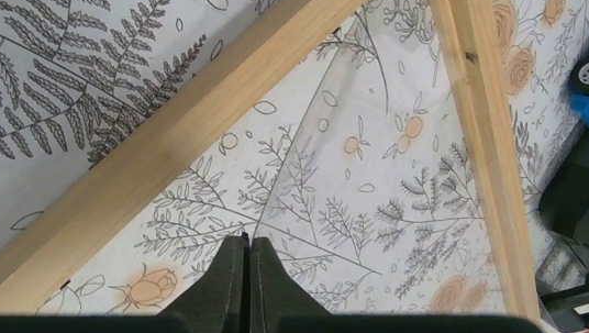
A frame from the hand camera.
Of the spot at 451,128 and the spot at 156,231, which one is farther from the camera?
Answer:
The spot at 451,128.
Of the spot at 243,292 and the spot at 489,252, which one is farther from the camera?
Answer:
The spot at 489,252.
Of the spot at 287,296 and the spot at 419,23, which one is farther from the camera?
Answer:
The spot at 419,23.
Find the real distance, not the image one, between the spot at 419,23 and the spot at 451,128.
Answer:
6.9 cm.
